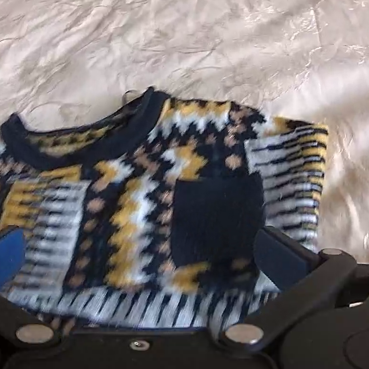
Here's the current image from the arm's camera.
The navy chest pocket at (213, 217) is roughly 2.5 in across.
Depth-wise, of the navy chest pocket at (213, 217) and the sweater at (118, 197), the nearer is the navy chest pocket.
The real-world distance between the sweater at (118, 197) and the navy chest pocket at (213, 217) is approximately 3.1 in.
